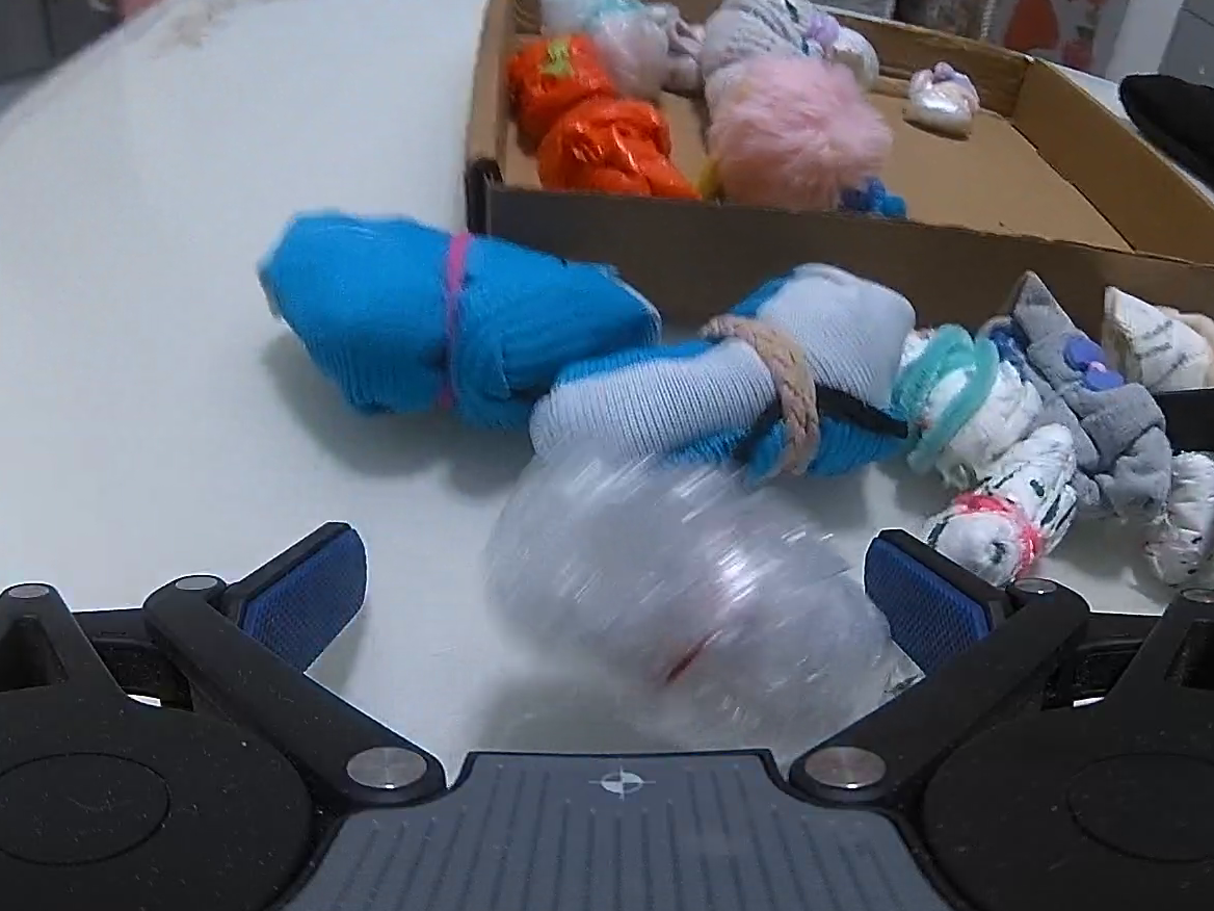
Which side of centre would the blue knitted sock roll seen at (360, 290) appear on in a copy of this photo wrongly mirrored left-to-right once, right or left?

right

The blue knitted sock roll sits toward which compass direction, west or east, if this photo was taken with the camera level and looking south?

east

